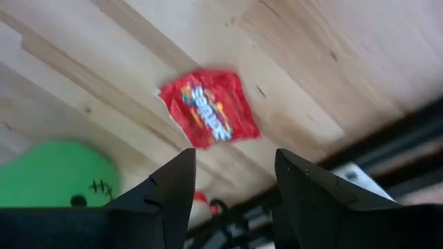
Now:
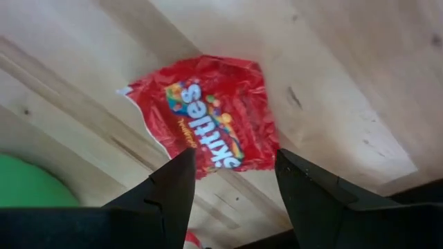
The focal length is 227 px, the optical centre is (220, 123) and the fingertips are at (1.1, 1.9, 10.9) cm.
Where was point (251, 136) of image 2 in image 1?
[236, 117]
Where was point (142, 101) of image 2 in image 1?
[167, 98]
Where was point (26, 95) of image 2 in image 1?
[88, 99]
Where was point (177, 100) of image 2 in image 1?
[189, 97]
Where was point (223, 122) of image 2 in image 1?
[218, 109]
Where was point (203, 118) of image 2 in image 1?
[205, 106]
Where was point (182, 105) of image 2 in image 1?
[192, 99]
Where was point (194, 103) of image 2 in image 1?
[199, 97]
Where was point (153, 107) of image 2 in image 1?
[174, 102]
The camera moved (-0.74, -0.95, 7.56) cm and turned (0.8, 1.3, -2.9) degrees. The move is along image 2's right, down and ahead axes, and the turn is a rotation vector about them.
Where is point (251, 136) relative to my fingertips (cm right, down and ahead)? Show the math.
Match in image 1: (236, 117)
Lens distortion: small
Without the rotation = (236, 117) rotated by (-0.8, -1.3, 2.9) degrees = (231, 121)
Shift in x = 231 - 251 = -20 px
Pixels from centre = 231 - 220 = 11 px
Depth = (focal length * move right - pixels from centre * move ahead) / shift = (227 * (-0.74) - 11 * 7.56) / (-20) = (-167.98 - 83.16) / (-20) = -251.14 / (-20) = 12.6 cm
Right of the camera = (x - centre x) * depth / focal length = (251 - 220) * 12.6 / 227 = 1.7 cm
Down from the camera = (y - centre y) * depth / focal length = (136 - 123) * 12.6 / 227 = 0.7 cm
From the fingertips = (right, down, depth) - fingertips = (1.7, 0.7, 12.6) - (1.1, 1.9, 10.9) = (0.6, -1.2, 1.7) cm
Between the fingers? no
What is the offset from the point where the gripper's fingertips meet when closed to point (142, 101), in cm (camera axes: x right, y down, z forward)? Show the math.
Match in image 1: (167, 98)
Lens distortion: small
Without the rotation = (167, 98) rotated by (-0.8, -1.3, 2.9) degrees = (163, 98)
Shift in x = 163 - 142 = 21 px
Pixels from centre = 163 - 220 = -57 px
Depth = (focal length * move right - pixels from centre * move ahead) / shift = (227 * (-0.74) - (-57) * 7.56) / 21 = (-167.98 - (-430.92)) / 21 = 262.94 / 21 = 12.5 cm
Right of the camera = (x - centre x) * depth / focal length = (142 - 220) * 12.5 / 227 = -4.3 cm
Down from the camera = (y - centre y) * depth / focal length = (101 - 123) * 12.5 / 227 = -1.2 cm
From the fingertips = (right, down, depth) - fingertips = (-4.3, -1.2, 12.5) - (1.1, 1.9, 10.9) = (-5.4, -3.1, 1.6) cm
Between the fingers? no
